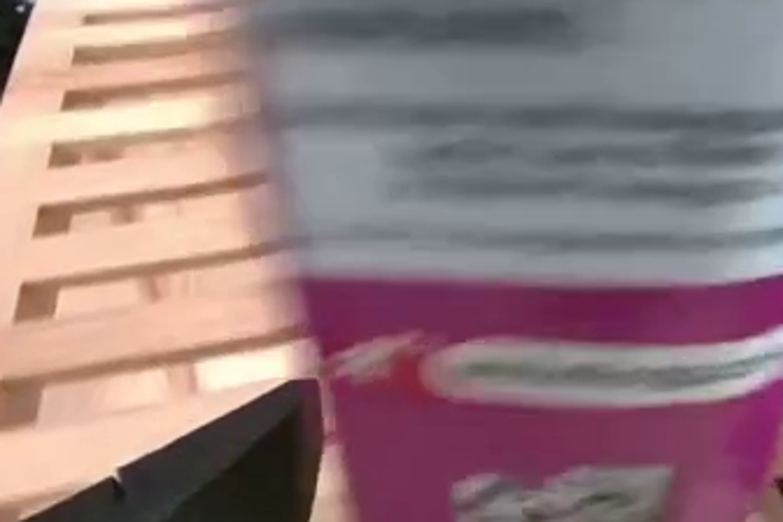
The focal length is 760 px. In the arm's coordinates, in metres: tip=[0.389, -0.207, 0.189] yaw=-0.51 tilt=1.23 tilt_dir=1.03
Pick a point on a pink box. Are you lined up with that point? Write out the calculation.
Pink box: pixel (555, 441)
Where the gripper would land if lowered vertically: (550, 503)
Error right in the image: about -0.007 m
Error up in the image: about -0.028 m, after correcting for the viewing angle (in raw pixels, the point is above the landing spot)
Image right, in the arm's axes = (cos(yaw), sin(yaw)) = (cos(-0.51), sin(-0.51)) = (0.873, -0.488)
Image up, in the arm's axes = (-sin(yaw), cos(yaw)) = (0.488, 0.873)
Move = error right * image right + error up * image up = -0.007 * (0.873, -0.488) + (-0.028) * (0.488, 0.873) = (-0.020, -0.021) m
Goal = tip + move = (0.389, -0.207) + (-0.020, -0.021) = (0.369, -0.228) m
Distance to move = sqrt((-0.020)^2 + (-0.021)^2) = 0.029 m
Lined up (within 0.02 m)? 0.029 >= 0.02, so no
